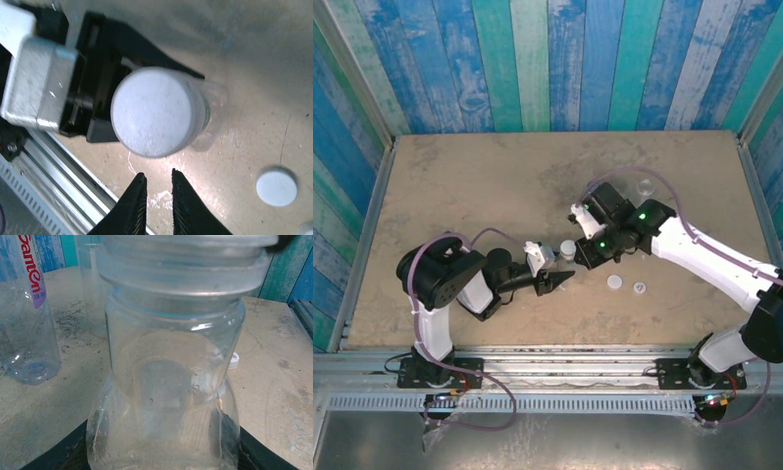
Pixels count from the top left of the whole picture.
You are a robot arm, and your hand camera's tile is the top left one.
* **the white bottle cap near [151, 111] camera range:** 8 cm
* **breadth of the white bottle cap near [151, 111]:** 4 cm
